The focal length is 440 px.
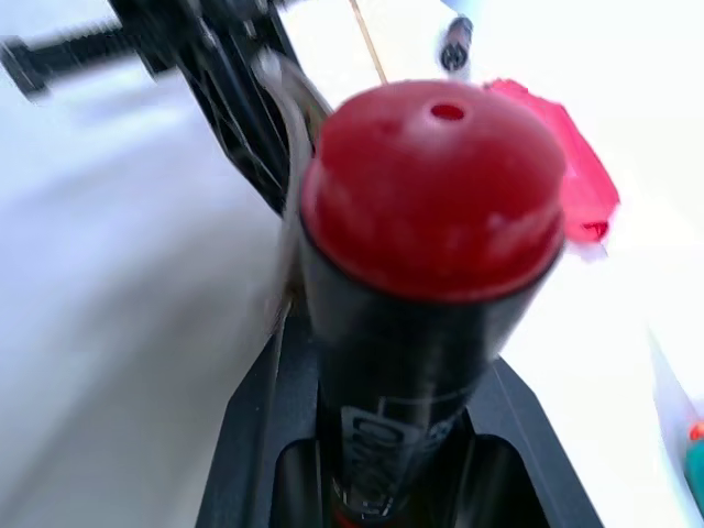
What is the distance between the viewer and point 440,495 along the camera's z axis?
6.5cm

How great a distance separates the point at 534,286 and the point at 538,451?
0.023 m

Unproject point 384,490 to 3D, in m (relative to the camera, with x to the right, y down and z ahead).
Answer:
(0.006, 0.034, 0.065)

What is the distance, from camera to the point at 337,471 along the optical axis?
0.213 feet

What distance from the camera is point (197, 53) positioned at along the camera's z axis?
125mm

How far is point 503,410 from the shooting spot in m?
0.061

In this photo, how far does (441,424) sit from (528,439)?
0.55 inches

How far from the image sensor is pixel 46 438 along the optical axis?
129 mm

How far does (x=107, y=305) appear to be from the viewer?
15.9 cm

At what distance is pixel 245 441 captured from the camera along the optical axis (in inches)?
2.20

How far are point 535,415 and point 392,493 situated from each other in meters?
0.024

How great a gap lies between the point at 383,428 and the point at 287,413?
1.3cm

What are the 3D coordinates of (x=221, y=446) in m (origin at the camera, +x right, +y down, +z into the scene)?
(-0.016, 0.024, 0.056)

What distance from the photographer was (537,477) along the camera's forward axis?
0.054 metres

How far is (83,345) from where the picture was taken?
5.82 inches

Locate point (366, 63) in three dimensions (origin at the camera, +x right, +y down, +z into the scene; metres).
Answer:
(0.019, -0.185, 0.404)

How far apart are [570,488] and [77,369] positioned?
148mm
